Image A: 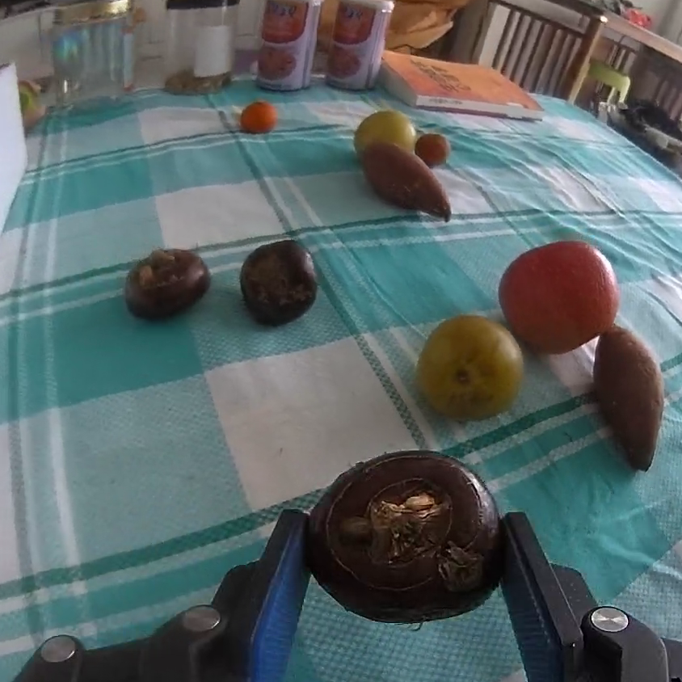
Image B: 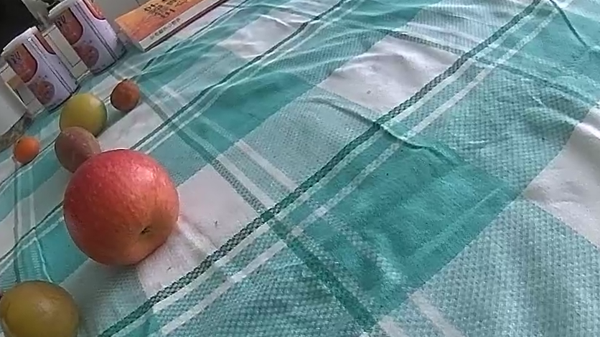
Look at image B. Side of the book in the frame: left.
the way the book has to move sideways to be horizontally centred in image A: left.
